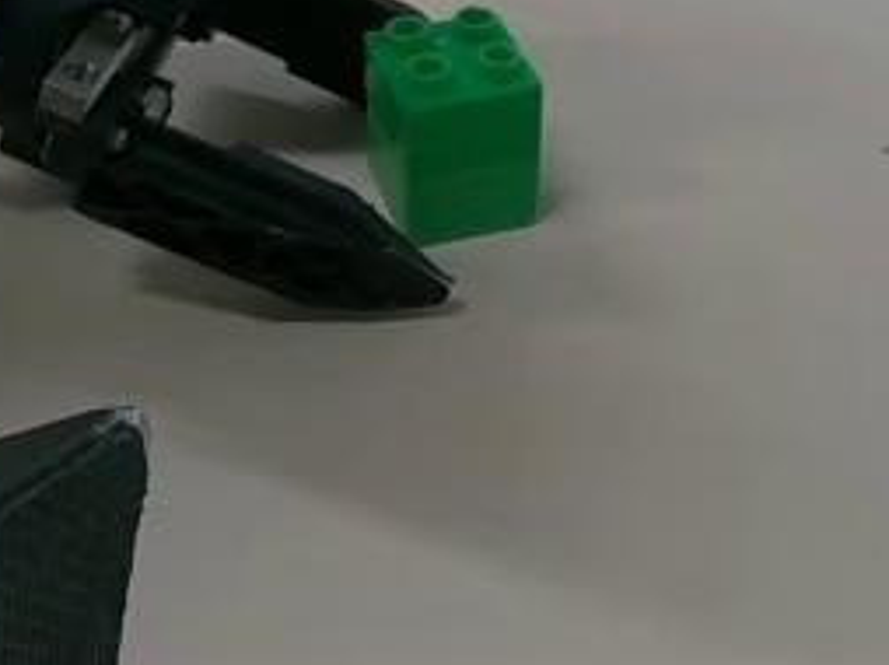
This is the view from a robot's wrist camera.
(1) Could you tell me whether the green cube located at x=456, y=96 would fit into a gap 3.1 inches wide? Write 1 for yes and 0 for no.
Solution: 1
